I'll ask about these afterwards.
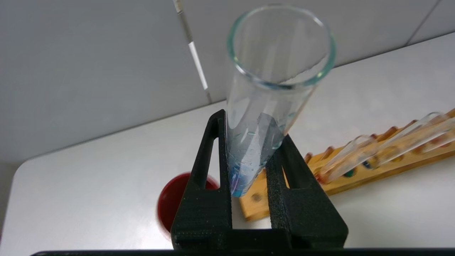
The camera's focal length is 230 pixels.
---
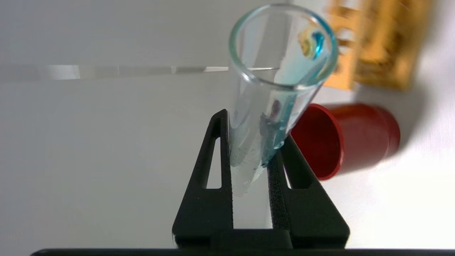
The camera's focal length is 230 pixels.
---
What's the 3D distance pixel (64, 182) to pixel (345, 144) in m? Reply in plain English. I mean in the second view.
~0.40 meters
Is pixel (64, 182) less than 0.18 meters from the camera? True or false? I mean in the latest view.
false
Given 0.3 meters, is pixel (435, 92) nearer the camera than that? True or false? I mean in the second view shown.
true
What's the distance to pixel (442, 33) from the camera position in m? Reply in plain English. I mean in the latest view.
0.20 meters or so.
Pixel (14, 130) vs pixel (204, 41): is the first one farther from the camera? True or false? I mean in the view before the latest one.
true
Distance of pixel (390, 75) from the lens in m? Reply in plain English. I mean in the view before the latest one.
Somewhere near 0.43 meters.
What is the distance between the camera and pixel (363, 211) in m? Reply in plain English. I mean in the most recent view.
Looks like 0.30 meters.
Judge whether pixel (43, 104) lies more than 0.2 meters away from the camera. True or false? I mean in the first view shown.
true
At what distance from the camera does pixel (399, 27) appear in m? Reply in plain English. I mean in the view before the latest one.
Pixel (399, 27) sits about 0.40 meters away.
